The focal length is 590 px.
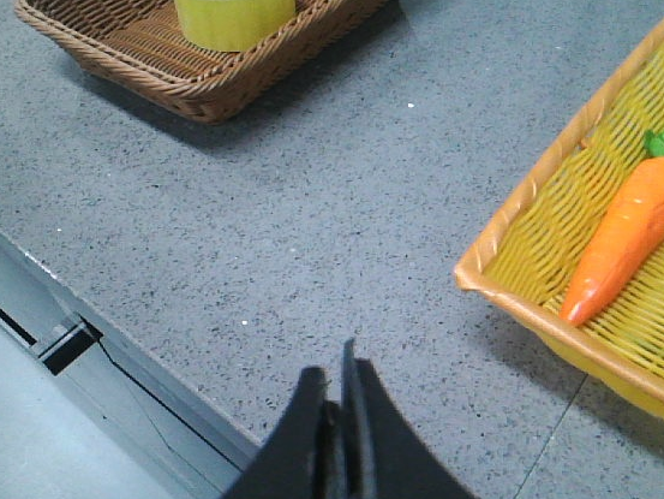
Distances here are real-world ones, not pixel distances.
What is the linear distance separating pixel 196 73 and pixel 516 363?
36.0 cm

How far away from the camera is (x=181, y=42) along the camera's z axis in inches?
21.74

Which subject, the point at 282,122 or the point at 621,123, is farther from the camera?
the point at 282,122

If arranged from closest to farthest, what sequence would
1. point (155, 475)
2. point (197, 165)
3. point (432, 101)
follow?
point (197, 165), point (432, 101), point (155, 475)

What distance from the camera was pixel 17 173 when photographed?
464mm

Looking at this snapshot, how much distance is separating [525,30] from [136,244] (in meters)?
0.404

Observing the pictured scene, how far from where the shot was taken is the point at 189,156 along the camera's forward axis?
0.466m

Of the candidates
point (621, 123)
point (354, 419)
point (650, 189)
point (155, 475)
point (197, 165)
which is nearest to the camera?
point (354, 419)

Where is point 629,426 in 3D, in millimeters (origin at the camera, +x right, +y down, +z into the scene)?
(153, 91, 308)

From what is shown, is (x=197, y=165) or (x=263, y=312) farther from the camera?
(x=197, y=165)

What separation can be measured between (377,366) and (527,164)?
20.3cm

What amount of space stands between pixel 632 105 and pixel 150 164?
35.1 centimetres

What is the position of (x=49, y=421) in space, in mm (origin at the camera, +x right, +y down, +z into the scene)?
(-598, 363, 1259)

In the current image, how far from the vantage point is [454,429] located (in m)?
0.312

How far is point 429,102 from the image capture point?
1.624 ft

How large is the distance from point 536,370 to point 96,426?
1.137 meters

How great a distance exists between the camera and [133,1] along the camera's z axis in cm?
58.3

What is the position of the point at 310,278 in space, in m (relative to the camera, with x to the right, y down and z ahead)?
(-0.014, 0.019, 0.382)

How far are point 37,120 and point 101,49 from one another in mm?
103

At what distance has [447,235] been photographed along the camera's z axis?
399 mm

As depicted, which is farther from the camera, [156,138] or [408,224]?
[156,138]

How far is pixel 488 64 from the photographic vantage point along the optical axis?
52.7cm

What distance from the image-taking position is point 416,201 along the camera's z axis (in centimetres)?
42.2
